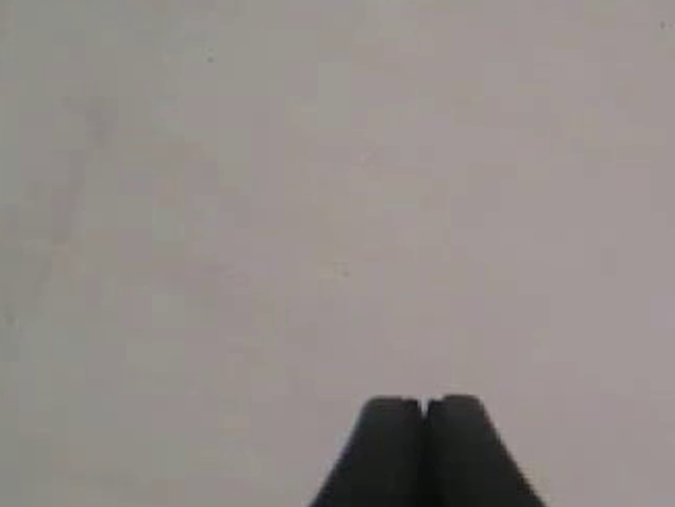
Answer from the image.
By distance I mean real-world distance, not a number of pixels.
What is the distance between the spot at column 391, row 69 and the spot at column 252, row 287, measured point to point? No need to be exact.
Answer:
Close to 4 in.
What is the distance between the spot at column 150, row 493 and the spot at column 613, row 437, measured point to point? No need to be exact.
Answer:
Close to 7 in.
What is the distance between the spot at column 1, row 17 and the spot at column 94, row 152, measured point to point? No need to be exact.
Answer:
Close to 3 in.
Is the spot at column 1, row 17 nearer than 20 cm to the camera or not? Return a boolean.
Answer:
False
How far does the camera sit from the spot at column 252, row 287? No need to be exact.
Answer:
Looks like 16 in.
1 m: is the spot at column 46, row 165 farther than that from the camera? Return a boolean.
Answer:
False
